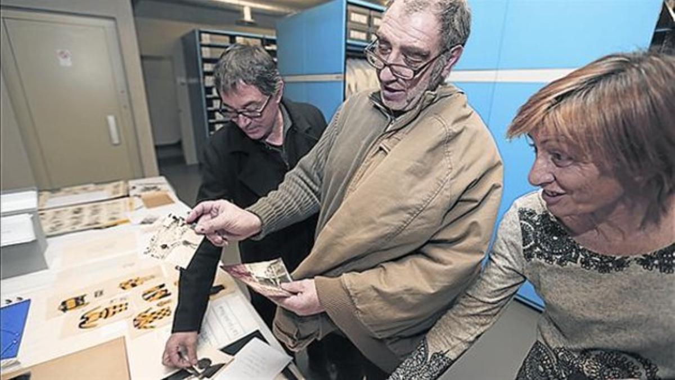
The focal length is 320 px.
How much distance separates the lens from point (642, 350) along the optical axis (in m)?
0.59

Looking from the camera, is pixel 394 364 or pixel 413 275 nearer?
pixel 413 275

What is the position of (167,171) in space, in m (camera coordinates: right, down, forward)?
(-2.79, -0.30, 5.27)

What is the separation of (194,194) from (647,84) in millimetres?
4349

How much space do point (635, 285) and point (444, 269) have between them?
13.1 inches

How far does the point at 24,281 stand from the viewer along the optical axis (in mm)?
1135

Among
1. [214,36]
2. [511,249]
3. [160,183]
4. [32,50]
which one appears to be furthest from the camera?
[214,36]

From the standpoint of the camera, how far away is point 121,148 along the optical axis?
13.0ft

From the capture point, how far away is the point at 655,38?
1.47m

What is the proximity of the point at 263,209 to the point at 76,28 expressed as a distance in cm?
403

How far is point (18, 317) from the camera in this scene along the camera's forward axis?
95 centimetres

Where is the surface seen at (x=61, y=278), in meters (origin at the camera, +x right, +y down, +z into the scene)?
(-0.99, 0.32, 1.15)

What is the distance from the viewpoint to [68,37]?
11.1ft

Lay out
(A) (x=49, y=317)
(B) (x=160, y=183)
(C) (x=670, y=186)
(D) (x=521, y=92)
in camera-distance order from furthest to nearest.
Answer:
(B) (x=160, y=183), (D) (x=521, y=92), (A) (x=49, y=317), (C) (x=670, y=186)

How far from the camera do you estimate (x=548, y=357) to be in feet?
2.33

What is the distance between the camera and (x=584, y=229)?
613 millimetres

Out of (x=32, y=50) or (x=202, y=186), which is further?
(x=32, y=50)

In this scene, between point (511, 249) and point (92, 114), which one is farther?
point (92, 114)

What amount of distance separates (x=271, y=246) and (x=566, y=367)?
0.86 meters

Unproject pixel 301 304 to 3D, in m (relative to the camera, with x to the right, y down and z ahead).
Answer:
(-0.07, 0.23, 0.66)

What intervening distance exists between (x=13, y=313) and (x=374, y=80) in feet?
8.83

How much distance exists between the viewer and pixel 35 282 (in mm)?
1125

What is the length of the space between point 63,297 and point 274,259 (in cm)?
69
